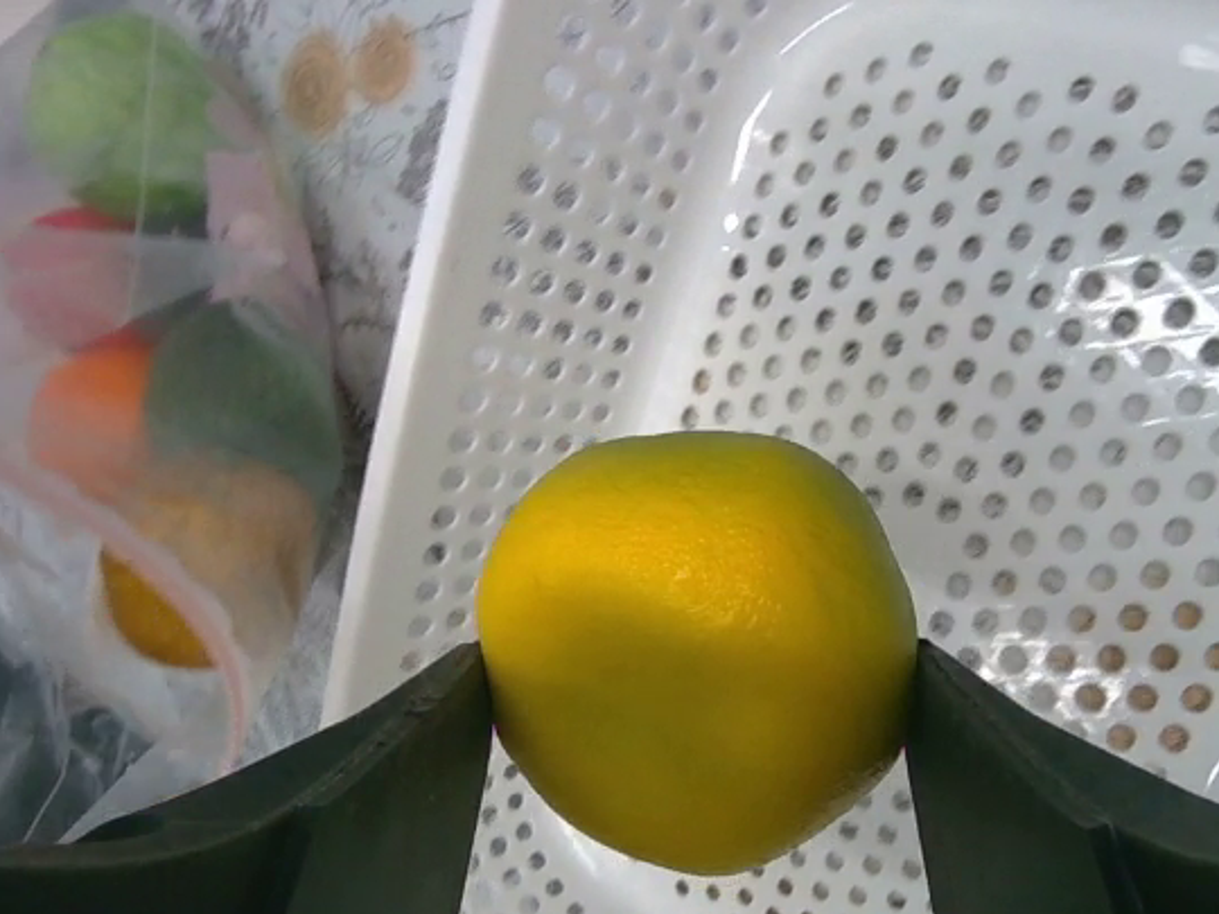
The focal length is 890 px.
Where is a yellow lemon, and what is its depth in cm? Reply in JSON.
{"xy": [698, 630], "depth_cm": 11.8}
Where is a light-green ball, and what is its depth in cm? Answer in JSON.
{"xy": [109, 102], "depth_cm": 31.4}
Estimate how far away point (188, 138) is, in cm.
32.1
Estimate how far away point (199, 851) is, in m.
0.064
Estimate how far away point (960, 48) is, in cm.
22.5
